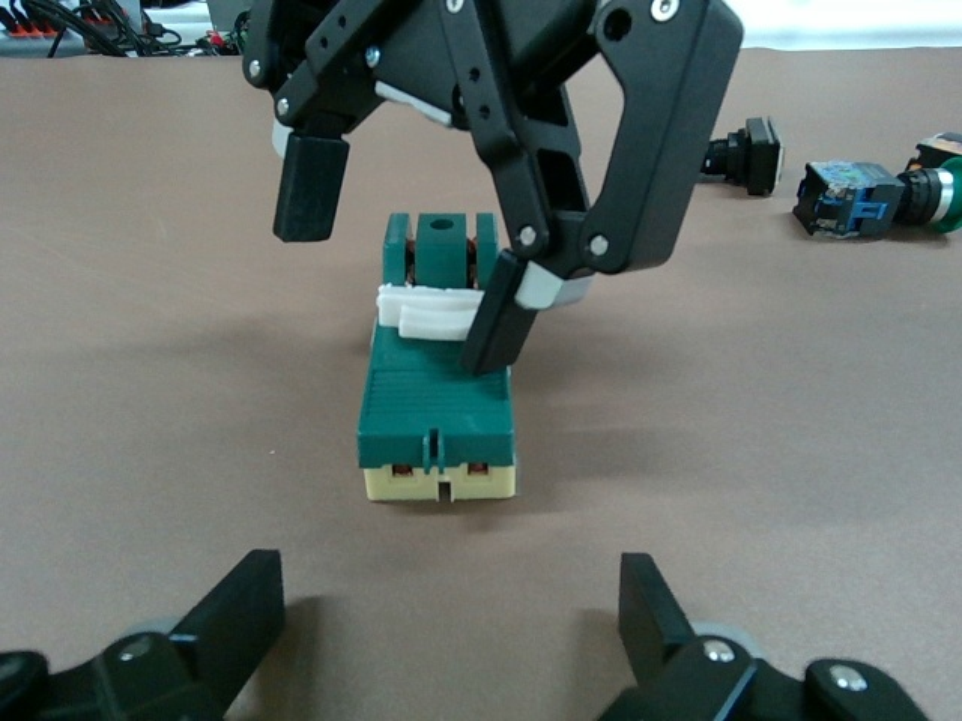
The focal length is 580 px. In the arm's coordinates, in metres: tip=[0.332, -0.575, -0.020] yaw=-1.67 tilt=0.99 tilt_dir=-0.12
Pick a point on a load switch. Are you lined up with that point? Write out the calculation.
Load switch: at (441, 404)
Where the gripper would land if it went straight down: (449, 587)
Error right in the image ≈ -0.002 m
Error up in the image ≈ 0.034 m
Image right, in the arm's axes = (cos(yaw), sin(yaw)) = (cos(-1.67), sin(-1.67)) = (-0.099, -0.995)
Image up, in the arm's axes = (-sin(yaw), cos(yaw)) = (0.995, -0.099)
Move = error right × image right + error up × image up = -0.002 × (-0.099, -0.995) + 0.034 × (0.995, -0.099) = (0.034, -0.001) m
Target = tip + move = (0.332, -0.575) + (0.034, -0.001) = (0.366, -0.576) m
Length of the move = √(0.034² + (-0.001)²) = 0.034 m
Lined up (within 0.02 m)? 0.034 ≥ 0.02, so no
